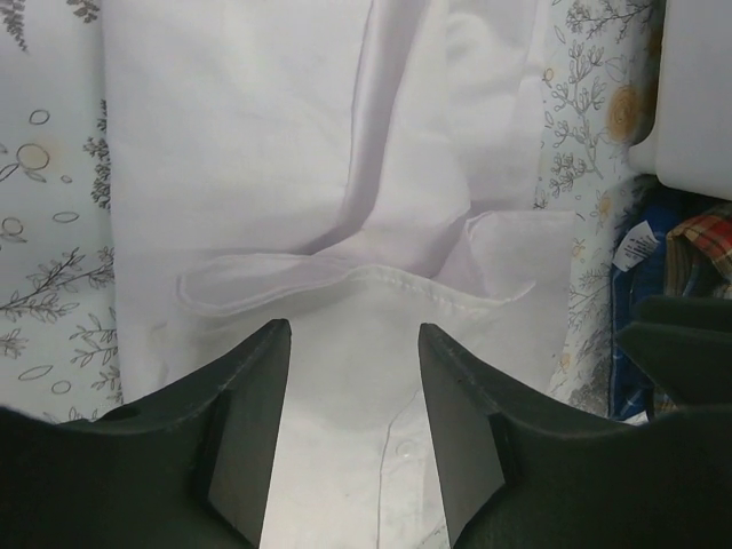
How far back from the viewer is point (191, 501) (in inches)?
2.58

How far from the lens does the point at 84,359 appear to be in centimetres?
18.2

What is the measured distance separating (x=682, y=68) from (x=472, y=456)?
0.32 m

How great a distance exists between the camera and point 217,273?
0.16 metres

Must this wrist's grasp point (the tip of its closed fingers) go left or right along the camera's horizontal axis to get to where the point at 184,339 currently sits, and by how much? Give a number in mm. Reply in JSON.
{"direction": "left", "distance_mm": 64}

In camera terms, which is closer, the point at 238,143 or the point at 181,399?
the point at 181,399

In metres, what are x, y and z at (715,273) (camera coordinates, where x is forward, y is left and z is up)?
(0.318, -0.257, 0.003)

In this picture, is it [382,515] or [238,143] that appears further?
[382,515]

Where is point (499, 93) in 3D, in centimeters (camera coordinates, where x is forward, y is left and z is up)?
(25.3, -8.1, 10.5)

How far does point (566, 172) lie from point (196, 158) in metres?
0.25

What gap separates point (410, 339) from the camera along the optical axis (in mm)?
191

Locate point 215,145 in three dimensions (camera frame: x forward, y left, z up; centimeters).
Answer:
(16.5, 5.2, 4.9)

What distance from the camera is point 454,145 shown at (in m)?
0.24

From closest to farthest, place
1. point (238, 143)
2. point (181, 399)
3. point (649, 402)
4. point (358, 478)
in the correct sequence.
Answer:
point (181, 399)
point (238, 143)
point (358, 478)
point (649, 402)

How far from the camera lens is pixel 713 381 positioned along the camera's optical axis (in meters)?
0.17

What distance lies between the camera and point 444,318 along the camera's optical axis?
0.18 metres

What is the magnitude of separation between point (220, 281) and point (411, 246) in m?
0.09

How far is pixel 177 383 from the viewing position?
9.2 centimetres

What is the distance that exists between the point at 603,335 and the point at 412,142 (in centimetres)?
29.5

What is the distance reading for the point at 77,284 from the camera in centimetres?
17.3

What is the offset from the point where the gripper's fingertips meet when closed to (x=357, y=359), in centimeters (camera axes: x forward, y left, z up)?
(4.6, -0.2, -1.7)

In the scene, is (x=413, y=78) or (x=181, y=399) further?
(x=413, y=78)

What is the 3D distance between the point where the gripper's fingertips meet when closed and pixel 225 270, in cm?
5.3

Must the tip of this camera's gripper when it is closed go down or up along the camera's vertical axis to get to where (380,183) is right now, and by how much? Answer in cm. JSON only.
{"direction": "up", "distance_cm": 6.0}

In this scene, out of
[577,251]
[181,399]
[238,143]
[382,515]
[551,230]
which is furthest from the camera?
[577,251]

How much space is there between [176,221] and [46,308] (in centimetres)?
6.0

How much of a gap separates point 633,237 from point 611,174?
5.6 centimetres
